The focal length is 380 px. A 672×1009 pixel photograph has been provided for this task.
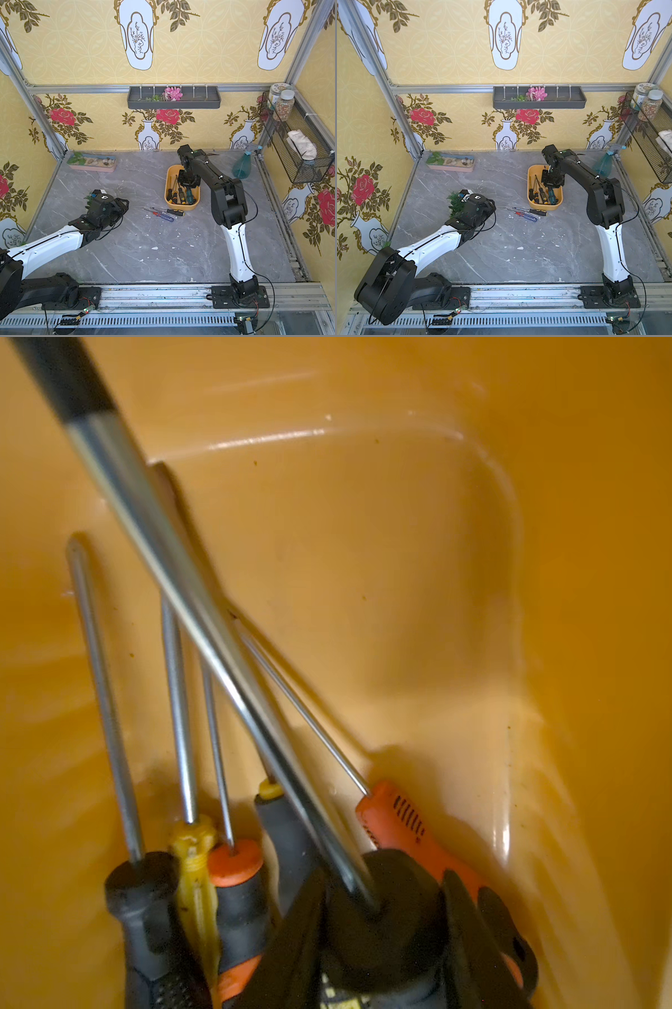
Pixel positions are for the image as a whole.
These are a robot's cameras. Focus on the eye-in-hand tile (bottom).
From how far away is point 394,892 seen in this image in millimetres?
80

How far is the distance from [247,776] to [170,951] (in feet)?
0.185

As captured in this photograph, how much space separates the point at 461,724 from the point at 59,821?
5.06 inches

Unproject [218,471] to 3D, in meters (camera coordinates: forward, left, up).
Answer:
(0.116, 0.034, 0.056)

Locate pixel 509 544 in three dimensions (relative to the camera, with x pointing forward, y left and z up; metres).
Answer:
(0.107, -0.052, 0.035)

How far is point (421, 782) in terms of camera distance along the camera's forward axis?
0.134 m

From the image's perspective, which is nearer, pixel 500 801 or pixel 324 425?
pixel 324 425

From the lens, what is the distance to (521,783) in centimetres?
12.6

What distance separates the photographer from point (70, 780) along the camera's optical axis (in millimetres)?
125

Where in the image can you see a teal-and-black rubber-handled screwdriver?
[380,912]

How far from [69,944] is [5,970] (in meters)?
0.016

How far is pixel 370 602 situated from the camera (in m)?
0.120

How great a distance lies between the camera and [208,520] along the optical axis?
0.122 meters

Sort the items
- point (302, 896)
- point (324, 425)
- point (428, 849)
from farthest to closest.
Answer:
point (428, 849)
point (324, 425)
point (302, 896)

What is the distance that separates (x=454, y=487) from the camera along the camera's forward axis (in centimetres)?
10.6

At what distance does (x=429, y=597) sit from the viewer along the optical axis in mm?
116

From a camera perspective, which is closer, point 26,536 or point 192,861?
point 26,536

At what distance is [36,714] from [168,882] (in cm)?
6.3
